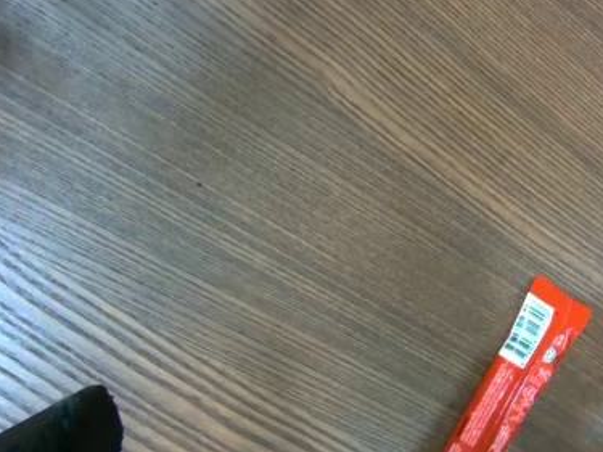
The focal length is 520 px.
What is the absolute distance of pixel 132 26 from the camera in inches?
8.55

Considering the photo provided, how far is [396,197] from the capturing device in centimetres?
23.0

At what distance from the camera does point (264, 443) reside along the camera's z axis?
238 mm

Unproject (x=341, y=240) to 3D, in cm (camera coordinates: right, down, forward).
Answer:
(1.8, 0.6, 23.1)

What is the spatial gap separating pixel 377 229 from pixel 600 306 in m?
0.122

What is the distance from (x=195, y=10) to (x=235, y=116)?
0.044 meters

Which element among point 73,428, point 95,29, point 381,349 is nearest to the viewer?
point 73,428

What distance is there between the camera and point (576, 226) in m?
0.236

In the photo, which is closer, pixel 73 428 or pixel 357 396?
pixel 73 428

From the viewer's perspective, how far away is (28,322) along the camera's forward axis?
22.7 centimetres

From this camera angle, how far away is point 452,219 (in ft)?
0.762

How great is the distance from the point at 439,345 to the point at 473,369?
0.071ft

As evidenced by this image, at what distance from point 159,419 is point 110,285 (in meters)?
0.061

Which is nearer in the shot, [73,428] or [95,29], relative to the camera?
[73,428]

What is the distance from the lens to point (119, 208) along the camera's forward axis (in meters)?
0.224

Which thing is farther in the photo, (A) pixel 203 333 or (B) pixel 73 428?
(A) pixel 203 333

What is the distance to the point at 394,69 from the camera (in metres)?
0.224

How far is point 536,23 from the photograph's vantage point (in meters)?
0.225

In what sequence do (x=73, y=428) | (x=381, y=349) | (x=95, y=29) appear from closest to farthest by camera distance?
1. (x=73, y=428)
2. (x=95, y=29)
3. (x=381, y=349)

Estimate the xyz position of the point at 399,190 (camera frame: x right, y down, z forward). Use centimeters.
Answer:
(4.4, -1.6, 23.0)

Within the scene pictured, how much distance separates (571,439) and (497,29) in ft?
0.676

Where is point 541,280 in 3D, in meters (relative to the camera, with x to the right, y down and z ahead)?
(0.115, 0.026, 0.237)

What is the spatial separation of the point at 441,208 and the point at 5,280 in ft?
0.595
